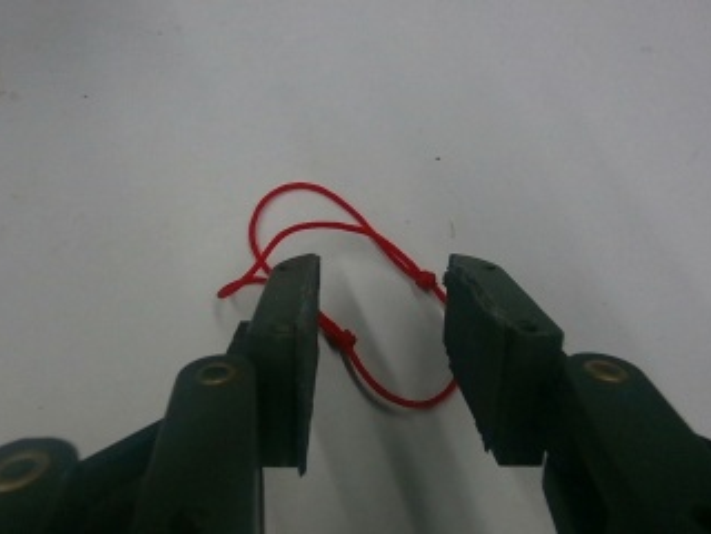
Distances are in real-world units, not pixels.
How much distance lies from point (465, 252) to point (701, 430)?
0.062 metres

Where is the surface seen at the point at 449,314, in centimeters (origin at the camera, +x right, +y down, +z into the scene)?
(1.7, 0.9, 9.0)

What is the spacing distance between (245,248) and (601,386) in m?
0.084

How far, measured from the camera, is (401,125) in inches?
5.22

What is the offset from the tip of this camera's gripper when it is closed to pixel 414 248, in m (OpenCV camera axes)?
(0.009, -0.011, 0.006)

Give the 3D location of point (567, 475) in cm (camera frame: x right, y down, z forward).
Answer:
(2.7, 2.6, 6.2)

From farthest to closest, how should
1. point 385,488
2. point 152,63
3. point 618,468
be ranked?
1. point 152,63
2. point 385,488
3. point 618,468

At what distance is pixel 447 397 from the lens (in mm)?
105

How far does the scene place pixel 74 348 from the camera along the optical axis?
0.109 m

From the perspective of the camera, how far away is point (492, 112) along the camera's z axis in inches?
5.29

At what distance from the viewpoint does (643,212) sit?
123 mm

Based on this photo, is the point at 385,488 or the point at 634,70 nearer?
the point at 385,488

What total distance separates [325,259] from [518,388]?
2.39 inches

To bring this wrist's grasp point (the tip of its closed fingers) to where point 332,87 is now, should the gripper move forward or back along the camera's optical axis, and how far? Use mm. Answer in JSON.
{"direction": "forward", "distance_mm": 25}

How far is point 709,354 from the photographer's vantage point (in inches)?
4.31

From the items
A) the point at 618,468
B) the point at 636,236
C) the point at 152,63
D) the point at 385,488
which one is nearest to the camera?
the point at 618,468

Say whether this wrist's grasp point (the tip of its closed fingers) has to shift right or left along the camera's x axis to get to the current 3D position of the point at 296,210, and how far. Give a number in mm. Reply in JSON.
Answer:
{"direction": "left", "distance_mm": 21}

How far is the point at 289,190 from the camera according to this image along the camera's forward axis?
0.409 ft

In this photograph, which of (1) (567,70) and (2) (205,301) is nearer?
(2) (205,301)

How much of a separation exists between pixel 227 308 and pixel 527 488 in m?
0.075

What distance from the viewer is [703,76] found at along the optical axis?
13.9 centimetres

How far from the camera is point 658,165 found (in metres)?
0.128

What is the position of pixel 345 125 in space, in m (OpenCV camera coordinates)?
(-0.003, -0.039, 0.133)

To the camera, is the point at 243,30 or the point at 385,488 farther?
the point at 243,30

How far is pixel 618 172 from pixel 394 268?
65mm

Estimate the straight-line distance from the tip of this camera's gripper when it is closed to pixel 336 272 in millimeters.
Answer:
12
